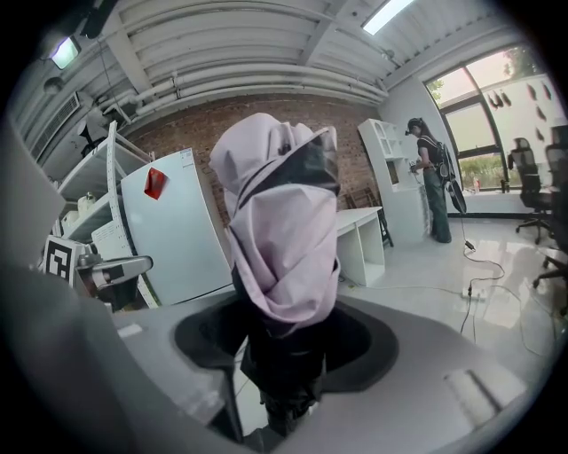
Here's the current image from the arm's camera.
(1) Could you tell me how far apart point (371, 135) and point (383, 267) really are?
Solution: Around 6.1 ft.
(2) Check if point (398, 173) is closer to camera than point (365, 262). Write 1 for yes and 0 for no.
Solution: 0
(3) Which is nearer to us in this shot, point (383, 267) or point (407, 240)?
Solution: Point (383, 267).
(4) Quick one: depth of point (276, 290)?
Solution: Around 0.2 ft.
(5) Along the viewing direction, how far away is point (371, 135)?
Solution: Around 5.1 ft.
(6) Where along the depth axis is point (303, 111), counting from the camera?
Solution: Around 4.9 ft.
